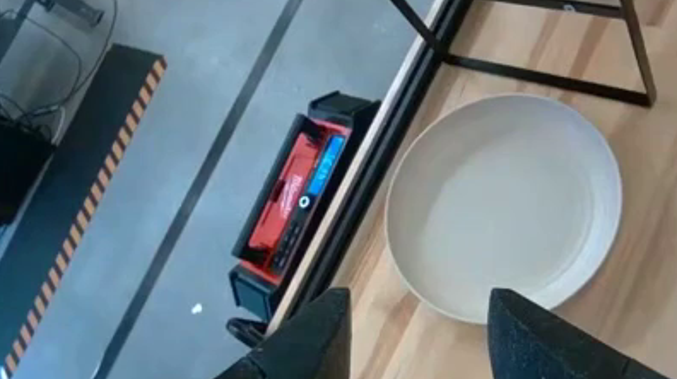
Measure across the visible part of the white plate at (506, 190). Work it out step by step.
Real size ≈ 19.7 cm
Edges: (387, 233), (619, 180)
Size in the image = √((619 - 387)² + (233 - 180)²) = 238 px
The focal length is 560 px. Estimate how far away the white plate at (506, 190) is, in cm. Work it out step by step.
Depth = focal length × real size / size in the image = 560 × 19.7 / 238 = 46.4 cm
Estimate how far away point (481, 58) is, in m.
0.541
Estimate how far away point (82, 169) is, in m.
2.466
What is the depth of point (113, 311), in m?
2.077
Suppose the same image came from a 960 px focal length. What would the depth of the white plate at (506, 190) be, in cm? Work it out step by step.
Depth = focal length × real size / size in the image = 960 × 19.7 / 238 = 79.5 cm
